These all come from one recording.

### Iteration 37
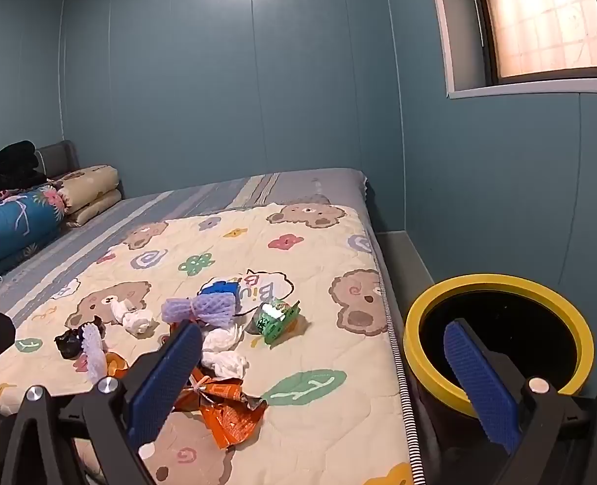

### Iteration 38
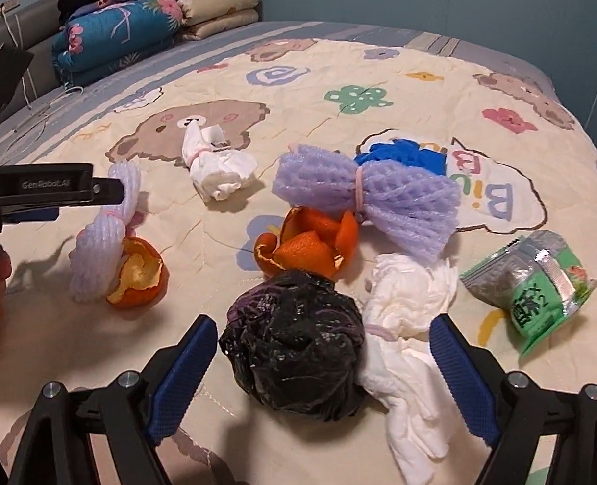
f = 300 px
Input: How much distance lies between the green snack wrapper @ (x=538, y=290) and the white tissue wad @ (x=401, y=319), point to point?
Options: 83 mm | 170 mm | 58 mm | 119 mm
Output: 83 mm
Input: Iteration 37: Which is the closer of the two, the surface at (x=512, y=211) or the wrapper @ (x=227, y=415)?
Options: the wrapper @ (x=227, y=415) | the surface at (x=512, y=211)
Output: the wrapper @ (x=227, y=415)
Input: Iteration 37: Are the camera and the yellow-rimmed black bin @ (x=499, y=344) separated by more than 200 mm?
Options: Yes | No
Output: Yes
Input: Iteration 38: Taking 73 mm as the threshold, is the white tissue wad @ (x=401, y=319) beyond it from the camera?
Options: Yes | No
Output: Yes
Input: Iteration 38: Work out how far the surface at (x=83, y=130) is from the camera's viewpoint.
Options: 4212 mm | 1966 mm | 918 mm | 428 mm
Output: 428 mm
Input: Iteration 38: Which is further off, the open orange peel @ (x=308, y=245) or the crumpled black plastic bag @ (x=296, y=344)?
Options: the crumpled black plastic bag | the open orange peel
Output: the open orange peel
